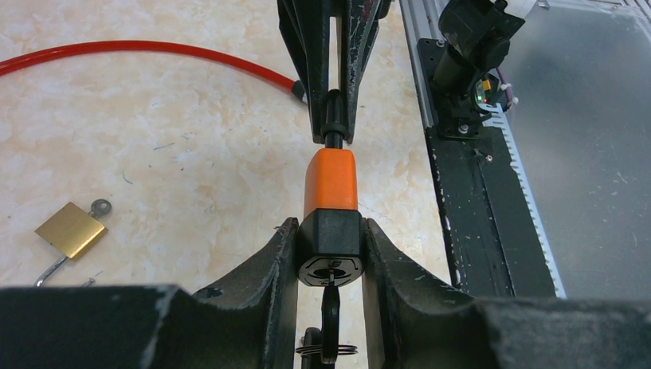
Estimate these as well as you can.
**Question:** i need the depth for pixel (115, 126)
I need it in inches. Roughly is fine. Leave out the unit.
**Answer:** 16

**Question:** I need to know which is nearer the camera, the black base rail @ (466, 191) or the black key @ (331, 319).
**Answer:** black key

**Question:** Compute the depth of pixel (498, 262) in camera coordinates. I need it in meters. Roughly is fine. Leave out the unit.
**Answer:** 0.39

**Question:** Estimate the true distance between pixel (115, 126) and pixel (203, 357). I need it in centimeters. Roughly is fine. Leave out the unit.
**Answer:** 45

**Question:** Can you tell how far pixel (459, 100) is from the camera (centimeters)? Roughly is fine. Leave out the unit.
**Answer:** 49

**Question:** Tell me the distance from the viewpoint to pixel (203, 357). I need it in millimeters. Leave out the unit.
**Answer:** 42

